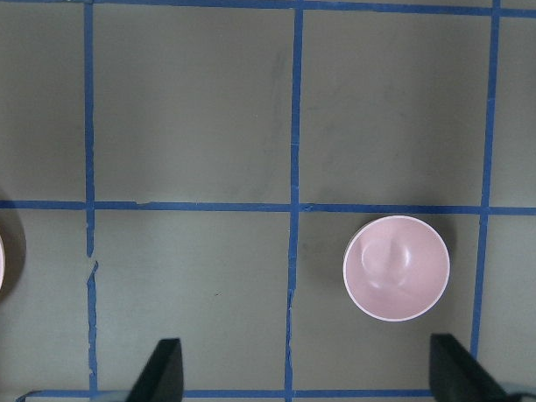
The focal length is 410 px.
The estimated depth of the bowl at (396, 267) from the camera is 0.498 m.
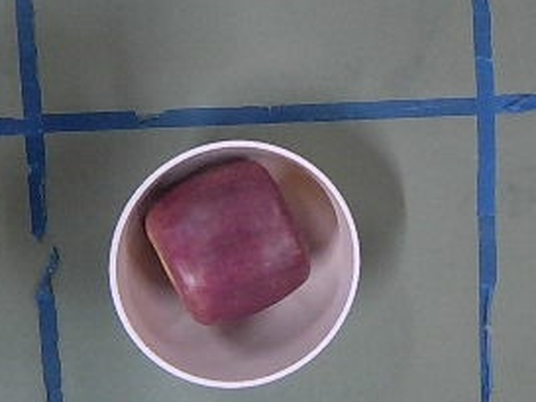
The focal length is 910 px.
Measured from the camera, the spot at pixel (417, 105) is 0.488 m away.
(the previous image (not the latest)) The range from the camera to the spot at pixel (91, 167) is 0.479 m.
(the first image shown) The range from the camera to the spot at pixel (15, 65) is 0.465 m.
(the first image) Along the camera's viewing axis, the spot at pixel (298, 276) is 0.501 m out.
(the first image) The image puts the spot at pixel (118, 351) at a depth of 0.504 m.
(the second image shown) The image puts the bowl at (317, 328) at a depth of 0.477 m.
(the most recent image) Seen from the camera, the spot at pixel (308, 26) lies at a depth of 0.485 m.
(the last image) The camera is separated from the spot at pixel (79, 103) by 0.506 m.
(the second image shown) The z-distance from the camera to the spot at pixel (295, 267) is 0.474 m.
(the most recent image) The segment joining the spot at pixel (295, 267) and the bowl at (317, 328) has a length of 0.033 m.
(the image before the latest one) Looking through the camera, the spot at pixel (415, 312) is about 0.463 m away.
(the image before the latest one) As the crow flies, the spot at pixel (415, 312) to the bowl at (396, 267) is 0.058 m.
